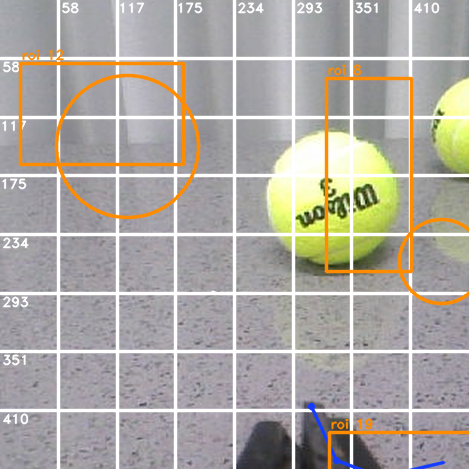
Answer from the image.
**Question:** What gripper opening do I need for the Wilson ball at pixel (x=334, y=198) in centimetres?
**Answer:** about 6.7 cm

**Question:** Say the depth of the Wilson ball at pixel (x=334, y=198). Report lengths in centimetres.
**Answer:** about 35.6 cm

